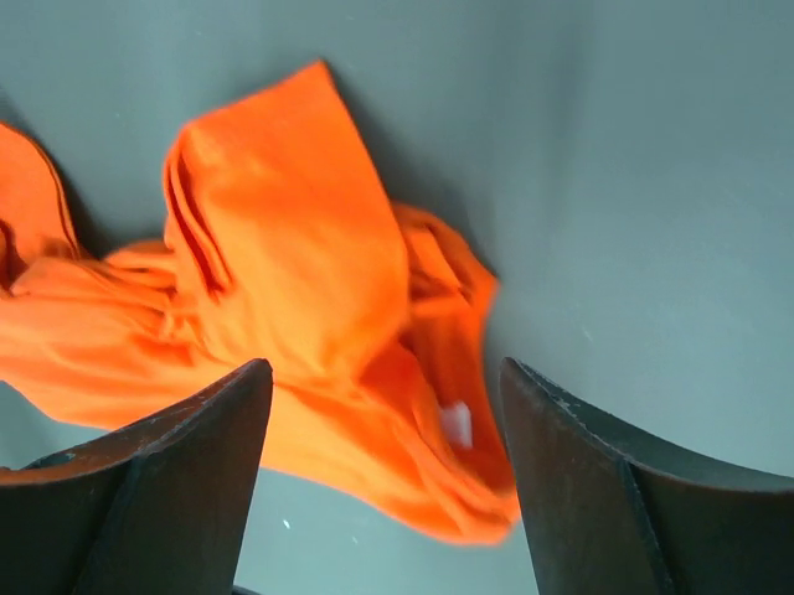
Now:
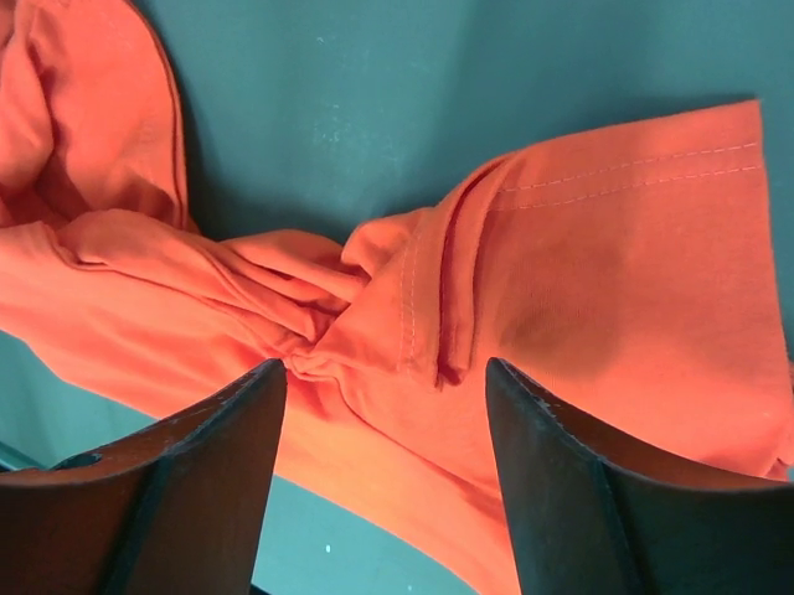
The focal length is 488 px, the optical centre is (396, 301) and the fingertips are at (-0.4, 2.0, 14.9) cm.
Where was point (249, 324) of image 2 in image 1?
[130, 313]
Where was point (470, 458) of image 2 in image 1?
[289, 363]
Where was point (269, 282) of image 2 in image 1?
[133, 277]
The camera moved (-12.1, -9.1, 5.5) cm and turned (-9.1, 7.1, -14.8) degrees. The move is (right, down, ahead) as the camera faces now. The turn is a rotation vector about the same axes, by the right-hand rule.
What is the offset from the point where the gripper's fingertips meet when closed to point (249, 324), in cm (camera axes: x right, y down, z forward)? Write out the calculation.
In image 1: (130, 313)
Lens distortion: small
Without the rotation = (130, 313) rotated by (9.1, -7.1, 14.8) degrees = (56, 149)
Disparity in x = 56 - 249 = -193 px
Pixels from centre = 56 - 396 = -340 px
Depth = (focal length × move right - pixels from centre × move ahead) / disparity = (488 × (-12.1) - (-340) × 5.5) / (-193) = (-5904.8 - (-1870)) / (-193) = -4034.8 / (-193) = 20.9 cm
Right of the camera = (x - centre x) × depth / focal length = (249 - 396) × 20.9 / 488 = -6.3 cm
Down from the camera = (y - centre y) × depth / focal length = (324 - 301) × 20.9 / 488 = 1.0 cm
From the fingertips = (right, down, depth) - fingertips = (-6.3, 1.0, 20.9) - (-0.4, 2.0, 14.9) = (-5.9, -1.0, 6.0) cm
Is that point where the fingertips would close? no
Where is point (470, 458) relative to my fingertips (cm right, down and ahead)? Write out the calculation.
In image 1: (289, 363)
Lens distortion: small
Without the rotation = (289, 363) rotated by (9.1, -7.1, 14.8) degrees = (222, 248)
Disparity in x = 222 - 470 = -248 px
Pixels from centre = 222 - 396 = -174 px
Depth = (focal length × move right - pixels from centre × move ahead) / disparity = (488 × (-12.1) - (-174) × 5.5) / (-248) = (-5904.8 - (-957)) / (-248) = -4947.8 / (-248) = 20.0 cm
Right of the camera = (x - centre x) × depth / focal length = (470 - 396) × 20.0 / 488 = 3.0 cm
Down from the camera = (y - centre y) × depth / focal length = (458 - 301) × 20.0 / 488 = 6.4 cm
From the fingertips = (right, down, depth) - fingertips = (3.0, 6.4, 20.0) - (-0.4, 2.0, 14.9) = (3.4, 4.4, 5.1) cm
Is that point where the fingertips would close? no
